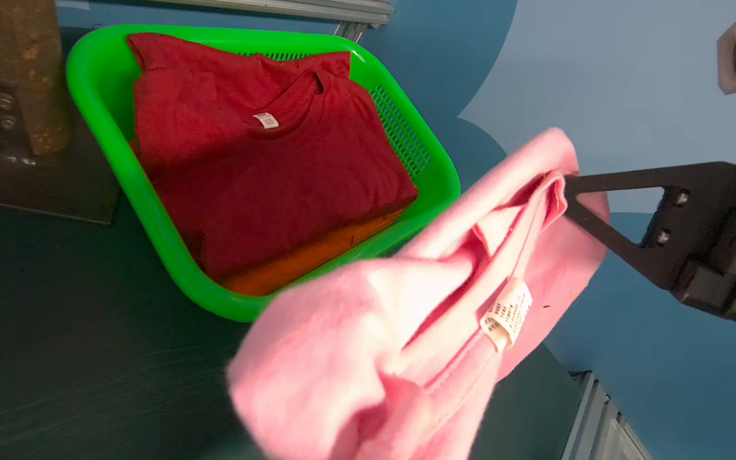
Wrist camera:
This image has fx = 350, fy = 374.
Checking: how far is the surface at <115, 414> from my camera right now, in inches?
Roughly 9.7 in from the viewpoint.
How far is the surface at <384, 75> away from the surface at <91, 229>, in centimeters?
Roughly 37.3 cm.
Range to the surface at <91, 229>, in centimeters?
I'd estimate 28.6 cm.
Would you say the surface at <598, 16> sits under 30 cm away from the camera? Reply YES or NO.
NO.
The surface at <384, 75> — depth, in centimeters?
That's 47.8 cm.
